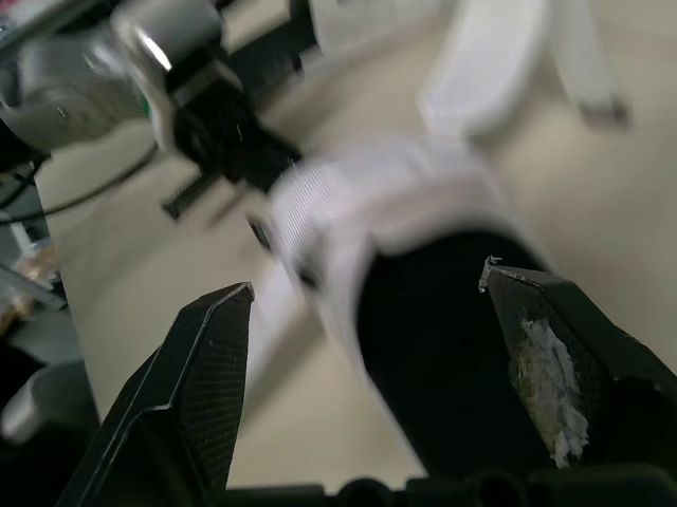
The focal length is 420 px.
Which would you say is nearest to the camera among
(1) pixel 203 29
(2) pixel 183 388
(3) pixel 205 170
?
(2) pixel 183 388

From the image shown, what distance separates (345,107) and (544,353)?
275mm

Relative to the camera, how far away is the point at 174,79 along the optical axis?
207mm

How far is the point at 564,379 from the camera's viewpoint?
6.9cm

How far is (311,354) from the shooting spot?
0.206 m

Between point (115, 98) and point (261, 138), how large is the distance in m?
0.126

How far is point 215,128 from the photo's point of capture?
0.753ft

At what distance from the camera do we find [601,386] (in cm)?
6.1

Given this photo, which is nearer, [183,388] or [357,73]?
[183,388]

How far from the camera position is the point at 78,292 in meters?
0.294

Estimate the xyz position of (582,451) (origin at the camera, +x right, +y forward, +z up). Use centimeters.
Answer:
(3.9, 6.6, -3.2)

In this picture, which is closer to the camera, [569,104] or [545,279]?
[545,279]

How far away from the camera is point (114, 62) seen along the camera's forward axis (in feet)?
0.868

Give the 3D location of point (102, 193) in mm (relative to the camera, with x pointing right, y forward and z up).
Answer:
(-207, 351, 53)

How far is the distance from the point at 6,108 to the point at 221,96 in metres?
0.158

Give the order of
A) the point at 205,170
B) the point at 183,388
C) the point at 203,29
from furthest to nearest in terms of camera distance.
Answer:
the point at 205,170 → the point at 203,29 → the point at 183,388

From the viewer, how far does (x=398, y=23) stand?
1.069 feet

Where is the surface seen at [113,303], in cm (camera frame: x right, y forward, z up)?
(-15.4, 27.5, -3.3)

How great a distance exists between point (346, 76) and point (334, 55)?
0.080ft

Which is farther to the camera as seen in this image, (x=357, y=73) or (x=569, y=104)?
(x=357, y=73)

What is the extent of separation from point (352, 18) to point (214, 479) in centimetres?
34.2

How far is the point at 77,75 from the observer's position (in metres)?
0.265
